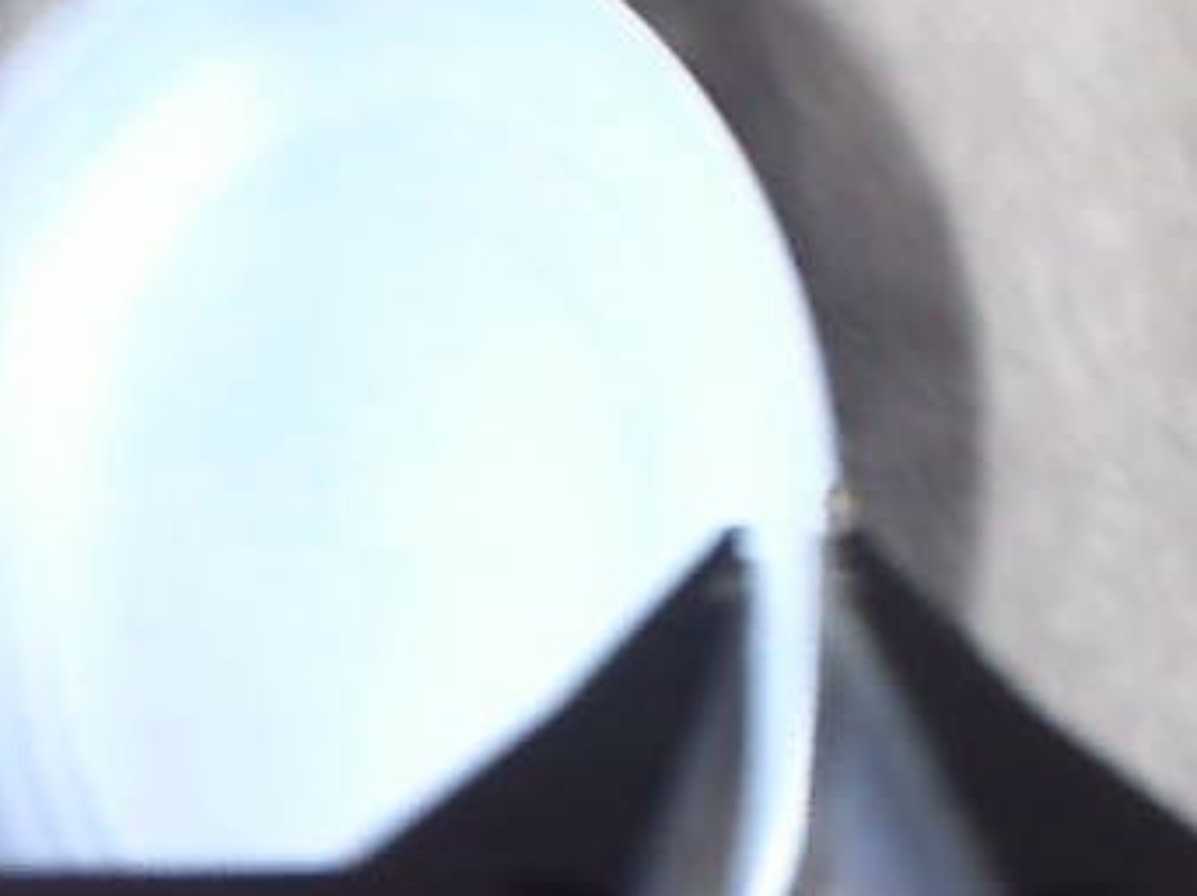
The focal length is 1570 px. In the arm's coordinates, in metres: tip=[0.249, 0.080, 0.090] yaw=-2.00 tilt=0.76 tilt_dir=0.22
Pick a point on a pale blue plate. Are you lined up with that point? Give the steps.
Pale blue plate: at (267, 439)
Where the gripper would land, going straight down: (1137, 631)
Gap right in the picture ~ -0.139 m
Gap up in the picture ~ 0.027 m
Picture right, in the arm's axes = (cos(yaw), sin(yaw)) = (cos(-2.00), sin(-2.00)) = (-0.416, -0.909)
Picture up, in the arm's axes = (-sin(yaw), cos(yaw)) = (0.909, -0.416)
Move = gap right * picture right + gap up * picture up = -0.139 * (-0.416, -0.909) + 0.027 * (0.909, -0.416) = (0.082, 0.115) m
Target = tip + move = (0.249, 0.080) + (0.082, 0.115) = (0.331, 0.195) m
Length of the move = sqrt(0.082**2 + 0.115**2) = 0.141 m
Lined up (within 0.02 m)? 0.141 >= 0.02, so no
